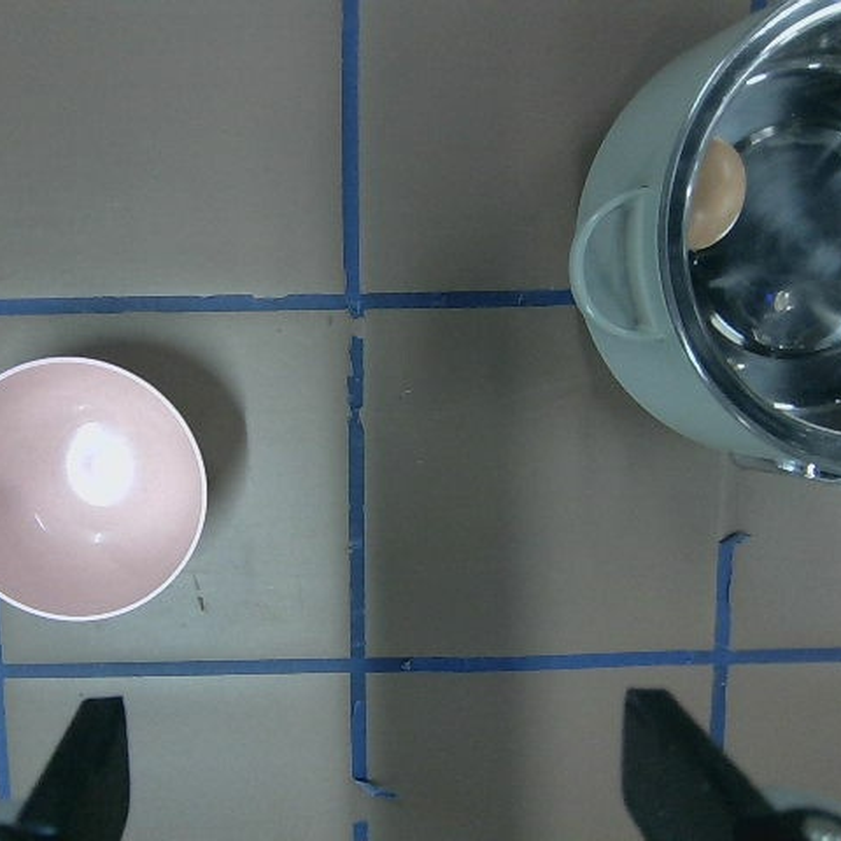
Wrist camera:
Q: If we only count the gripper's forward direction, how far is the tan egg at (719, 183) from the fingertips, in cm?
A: 27.7
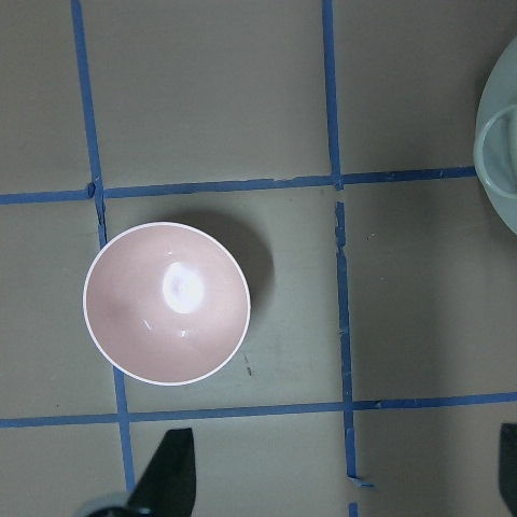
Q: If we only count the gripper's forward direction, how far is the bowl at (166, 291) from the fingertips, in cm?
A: 34.4
